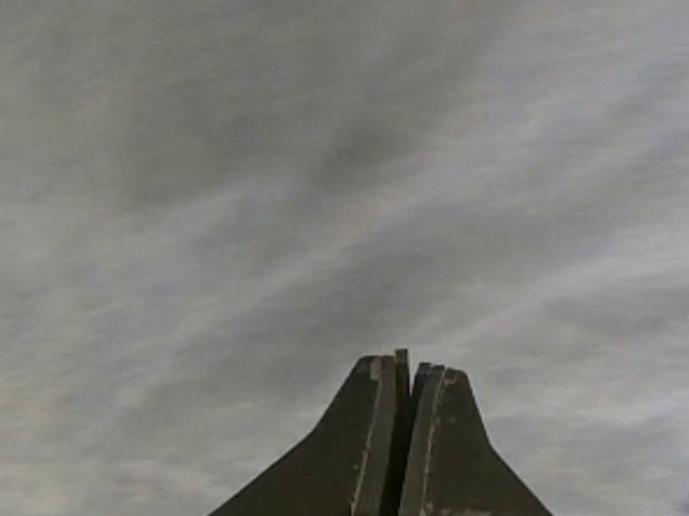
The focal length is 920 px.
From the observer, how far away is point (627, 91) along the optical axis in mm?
177

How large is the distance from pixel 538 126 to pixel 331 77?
44 mm

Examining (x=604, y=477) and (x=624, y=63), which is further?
(x=604, y=477)

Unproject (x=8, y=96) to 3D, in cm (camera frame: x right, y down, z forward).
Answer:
(-5.2, -2.5, 14.8)

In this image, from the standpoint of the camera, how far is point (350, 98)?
0.534ft

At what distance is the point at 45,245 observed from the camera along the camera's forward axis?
0.164 m

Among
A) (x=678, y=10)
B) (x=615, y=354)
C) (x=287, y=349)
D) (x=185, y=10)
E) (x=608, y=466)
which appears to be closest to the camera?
(x=185, y=10)

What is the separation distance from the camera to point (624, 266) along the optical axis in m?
0.204

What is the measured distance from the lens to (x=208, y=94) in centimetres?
15.6

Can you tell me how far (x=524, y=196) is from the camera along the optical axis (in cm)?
18.5

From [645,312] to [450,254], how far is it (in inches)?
2.32

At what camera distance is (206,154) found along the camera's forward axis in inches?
6.37

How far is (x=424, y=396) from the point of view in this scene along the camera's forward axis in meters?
0.125

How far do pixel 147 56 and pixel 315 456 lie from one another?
77 millimetres

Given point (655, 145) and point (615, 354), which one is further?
point (615, 354)

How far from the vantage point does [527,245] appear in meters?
0.193

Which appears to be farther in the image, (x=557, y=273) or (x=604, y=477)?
(x=604, y=477)

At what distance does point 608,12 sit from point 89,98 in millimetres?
93

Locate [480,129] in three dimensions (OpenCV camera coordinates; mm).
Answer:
(26, -25, 173)

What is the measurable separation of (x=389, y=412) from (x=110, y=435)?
0.090 metres

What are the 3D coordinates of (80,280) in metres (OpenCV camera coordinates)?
(-0.047, 0.004, 0.170)

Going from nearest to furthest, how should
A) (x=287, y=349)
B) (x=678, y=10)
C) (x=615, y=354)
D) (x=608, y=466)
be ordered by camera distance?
(x=678, y=10)
(x=287, y=349)
(x=615, y=354)
(x=608, y=466)

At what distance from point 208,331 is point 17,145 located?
0.051 meters
